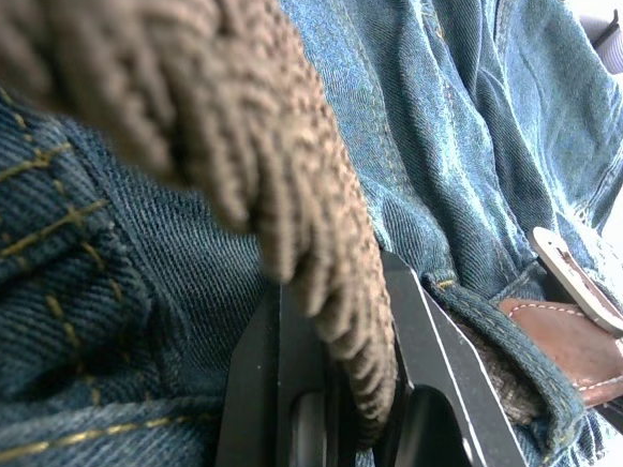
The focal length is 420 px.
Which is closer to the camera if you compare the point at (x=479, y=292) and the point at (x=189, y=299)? The point at (x=189, y=299)
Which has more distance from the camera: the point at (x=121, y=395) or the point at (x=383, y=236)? The point at (x=383, y=236)
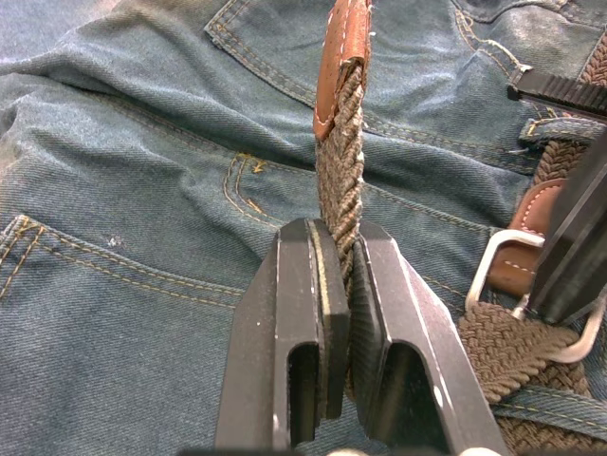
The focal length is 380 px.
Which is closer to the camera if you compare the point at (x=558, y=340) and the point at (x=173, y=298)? The point at (x=558, y=340)
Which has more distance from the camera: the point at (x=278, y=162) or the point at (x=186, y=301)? The point at (x=278, y=162)
